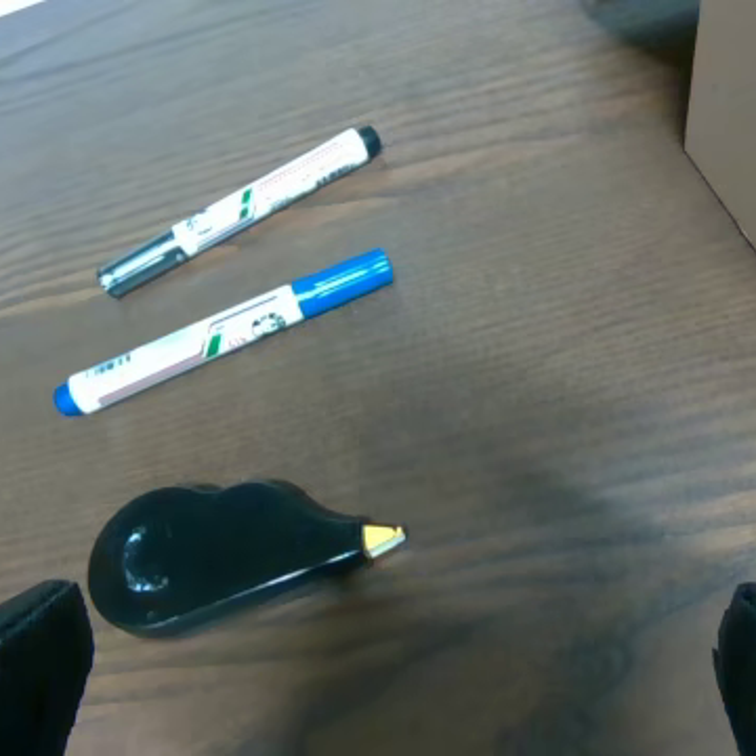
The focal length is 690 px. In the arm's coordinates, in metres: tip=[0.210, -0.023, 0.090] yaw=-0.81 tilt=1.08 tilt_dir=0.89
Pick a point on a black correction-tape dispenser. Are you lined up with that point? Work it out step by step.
Black correction-tape dispenser: pixel (204, 549)
Going straight down, the gripper lands at: (481, 728)
Error right in the image ~ -0.078 m
Error up in the image ~ 0.048 m
Image right, in the arm's axes = (cos(yaw), sin(yaw)) = (cos(-0.81), sin(-0.81)) = (0.689, -0.724)
Image up, in the arm's axes = (-sin(yaw), cos(yaw)) = (0.724, 0.689)
Move = error right * image right + error up * image up = -0.078 * (0.689, -0.724) + 0.048 * (0.724, 0.689) = (-0.019, 0.090) m
Target = tip + move = (0.210, -0.023) + (-0.019, 0.090) = (0.191, 0.067) m
Distance to move = sqrt((-0.019)**2 + 0.090**2) = 0.092 m
Lined up (within 0.02 m)? 0.092 >= 0.02, so no
